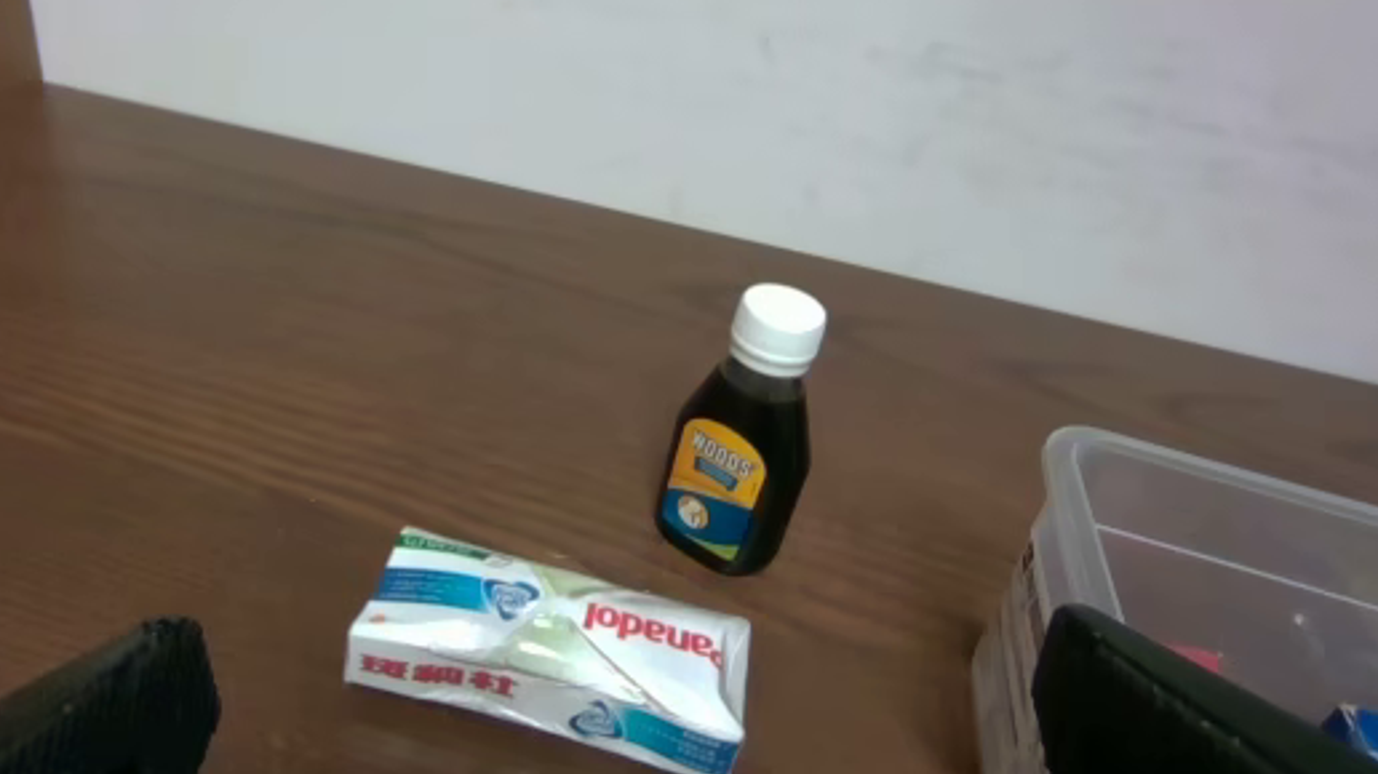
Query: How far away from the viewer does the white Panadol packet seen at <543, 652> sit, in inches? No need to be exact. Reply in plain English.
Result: The camera sees the white Panadol packet seen at <543, 652> at a depth of 10 in.
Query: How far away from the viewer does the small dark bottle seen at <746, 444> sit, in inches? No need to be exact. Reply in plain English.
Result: The camera sees the small dark bottle seen at <746, 444> at a depth of 12 in.
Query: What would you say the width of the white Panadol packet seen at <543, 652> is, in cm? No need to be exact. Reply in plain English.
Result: From the image, the width of the white Panadol packet seen at <543, 652> is estimated at 5 cm.
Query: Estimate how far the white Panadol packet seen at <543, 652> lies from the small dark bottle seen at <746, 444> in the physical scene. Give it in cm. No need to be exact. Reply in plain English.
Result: A string stretched from the small dark bottle seen at <746, 444> to the white Panadol packet seen at <543, 652> would measure 10 cm.
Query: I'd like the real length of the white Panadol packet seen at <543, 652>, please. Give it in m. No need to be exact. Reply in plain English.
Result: From one end to the other, the white Panadol packet seen at <543, 652> is roughly 0.12 m.
